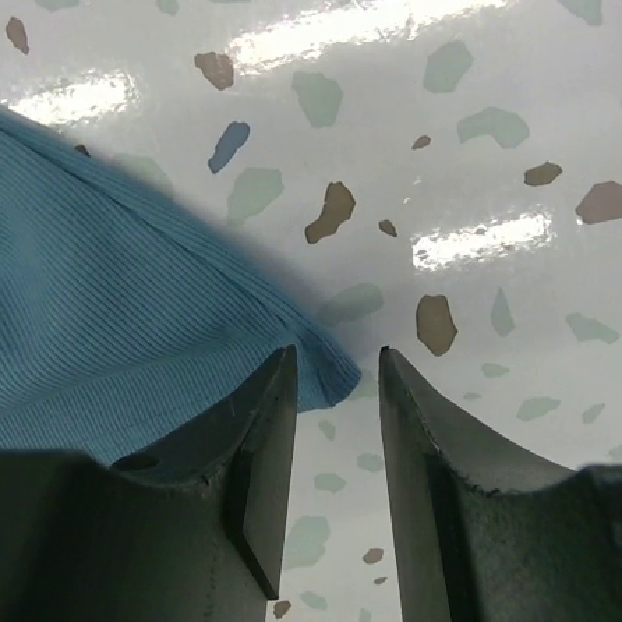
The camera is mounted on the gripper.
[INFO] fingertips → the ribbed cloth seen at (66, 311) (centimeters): 8
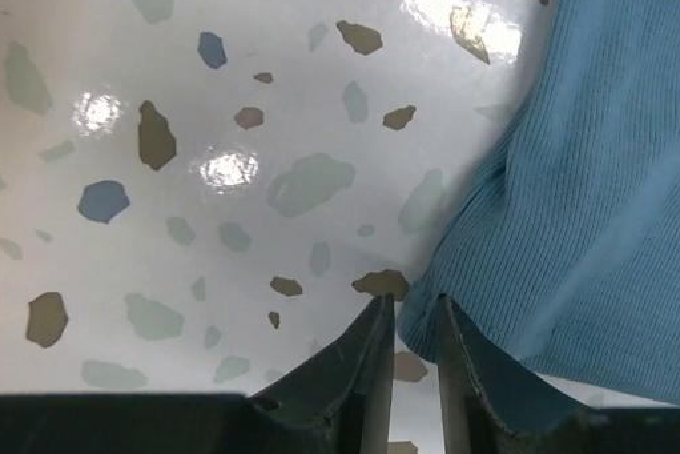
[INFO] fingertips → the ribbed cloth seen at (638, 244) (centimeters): 8
